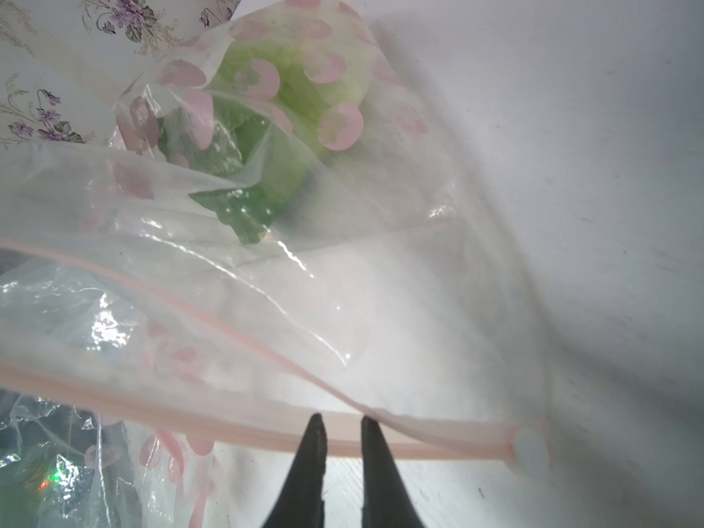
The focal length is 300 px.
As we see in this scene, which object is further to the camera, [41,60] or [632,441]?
[41,60]

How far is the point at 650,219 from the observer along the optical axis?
12.9cm

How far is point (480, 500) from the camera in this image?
0.131 metres

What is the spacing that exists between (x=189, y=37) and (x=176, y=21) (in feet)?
0.089

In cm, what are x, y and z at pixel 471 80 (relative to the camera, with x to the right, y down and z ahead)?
(7.8, -11.2, 19.6)

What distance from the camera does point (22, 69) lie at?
0.416m

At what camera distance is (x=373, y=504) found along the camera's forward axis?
63 mm

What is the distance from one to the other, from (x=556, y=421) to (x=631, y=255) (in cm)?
7.2

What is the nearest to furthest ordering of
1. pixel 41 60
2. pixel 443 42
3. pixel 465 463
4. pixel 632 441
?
pixel 632 441, pixel 465 463, pixel 443 42, pixel 41 60

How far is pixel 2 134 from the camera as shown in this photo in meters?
0.426

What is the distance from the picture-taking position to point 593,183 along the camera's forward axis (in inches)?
5.67

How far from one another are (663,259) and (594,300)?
0.028 meters

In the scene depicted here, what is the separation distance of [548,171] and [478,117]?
0.177 ft

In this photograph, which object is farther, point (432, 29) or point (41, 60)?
point (41, 60)

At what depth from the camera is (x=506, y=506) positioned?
0.126 metres

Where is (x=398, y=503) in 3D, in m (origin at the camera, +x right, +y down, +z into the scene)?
(0.010, 0.047, 0.063)

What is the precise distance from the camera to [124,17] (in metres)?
0.467
